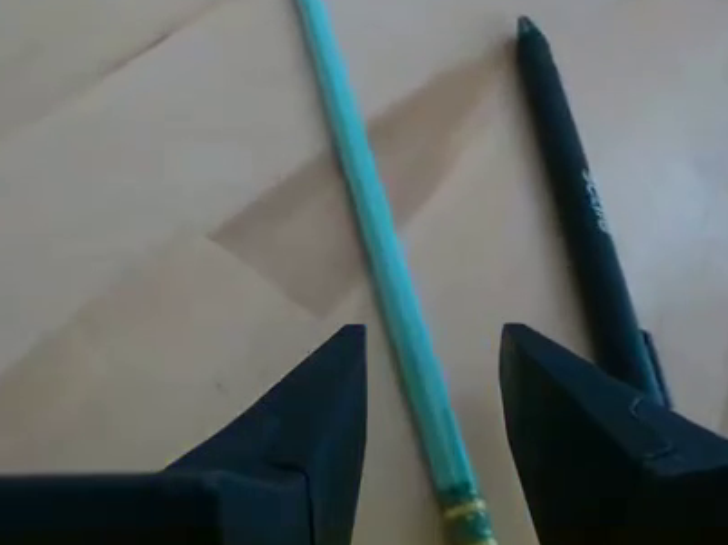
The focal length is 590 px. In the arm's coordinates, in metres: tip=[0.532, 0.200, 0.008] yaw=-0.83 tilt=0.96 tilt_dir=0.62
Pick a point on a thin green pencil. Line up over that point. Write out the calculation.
Thin green pencil: pixel (372, 234)
Where the gripper would land: (429, 355)
Error right in the image ≈ -0.011 m
Error up in the image ≈ 0.026 m
Image right, in the arm's axes = (cos(yaw), sin(yaw)) = (cos(-0.83), sin(-0.83)) = (0.675, -0.738)
Image up, in the arm's axes = (-sin(yaw), cos(yaw)) = (0.738, 0.675)
Move = error right × image right + error up × image up = -0.011 × (0.675, -0.738) + 0.026 × (0.738, 0.675) = (0.012, 0.026) m
Target = tip + move = (0.532, 0.200) + (0.012, 0.026) = (0.544, 0.226) m
Distance to move = √(0.012² + 0.026²) = 0.029 m
Lined up before moving (within 0.02 m)? 0.029 ≥ 0.02, so no
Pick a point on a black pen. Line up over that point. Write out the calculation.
Black pen: pixel (580, 210)
Where the gripper would land: (429, 355)
Error right in the image ≈ 0.037 m
Error up in the image ≈ 0.038 m
Image right, in the arm's axes = (cos(yaw), sin(yaw)) = (cos(-0.83), sin(-0.83)) = (0.675, -0.738)
Image up, in the arm's axes = (-sin(yaw), cos(yaw)) = (0.738, 0.675)
Move = error right × image right + error up × image up = 0.037 × (0.675, -0.738) + 0.038 × (0.738, 0.675) = (0.053, -0.002) m
Target = tip + move = (0.532, 0.200) + (0.053, -0.002) = (0.585, 0.198) m
Distance to move = √(0.053² + (-0.002)²) = 0.053 m
Lined up before moving (within 0.02 m)? 0.053 ≥ 0.02, so no
